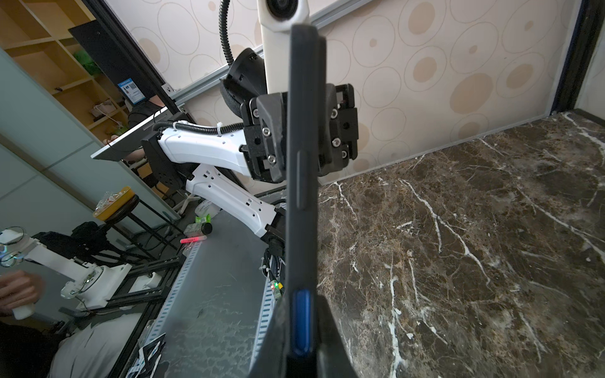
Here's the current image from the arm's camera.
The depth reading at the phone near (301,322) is 0.065 m.
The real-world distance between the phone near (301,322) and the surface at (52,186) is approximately 3.382 m.
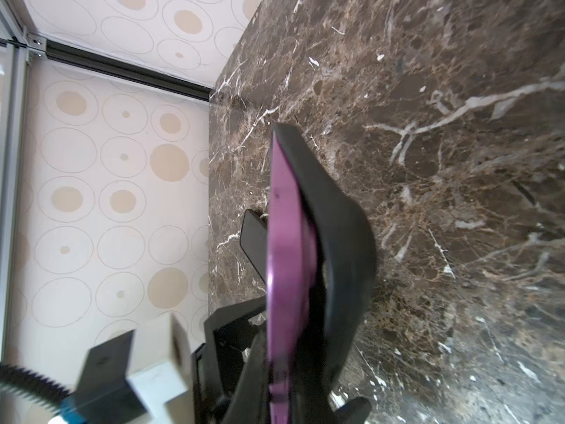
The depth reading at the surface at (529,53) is 0.133 m.
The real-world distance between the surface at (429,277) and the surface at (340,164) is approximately 0.130 m.
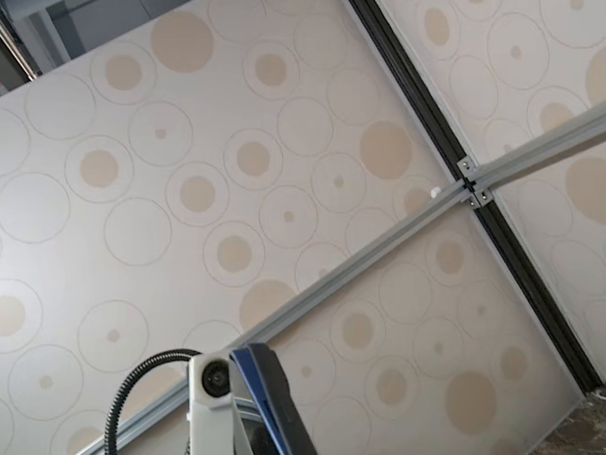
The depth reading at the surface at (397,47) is 0.891 m.
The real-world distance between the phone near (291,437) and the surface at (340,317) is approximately 0.656 m.
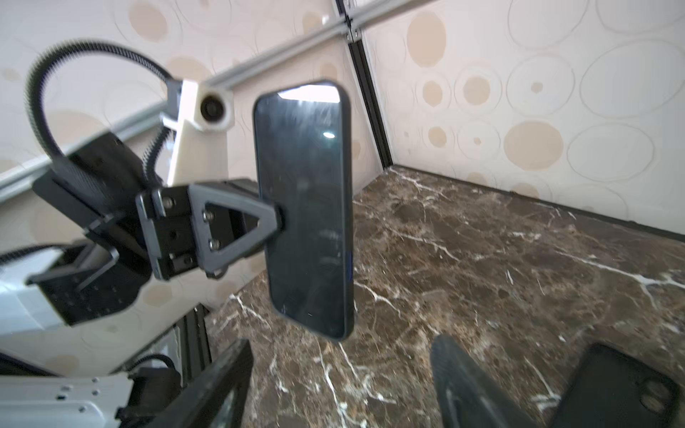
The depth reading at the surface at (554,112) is 0.440 m.
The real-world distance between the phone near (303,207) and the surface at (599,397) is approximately 0.402 m.
